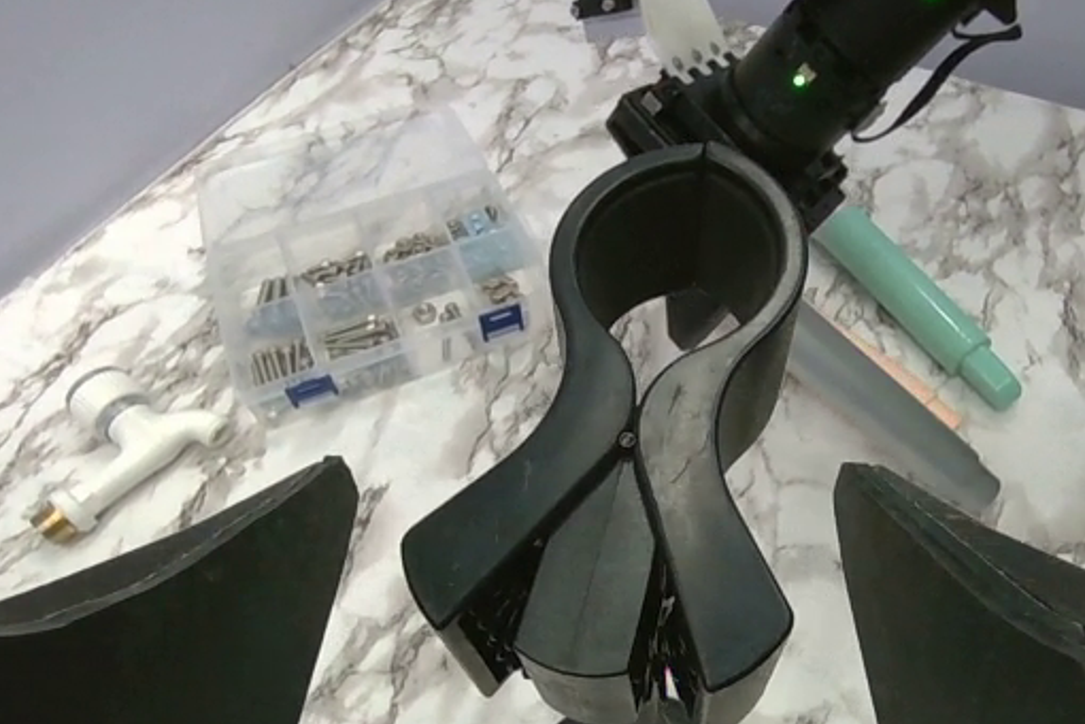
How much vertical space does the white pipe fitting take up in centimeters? 3.7
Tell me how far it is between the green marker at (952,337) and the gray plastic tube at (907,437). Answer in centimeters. 8.8
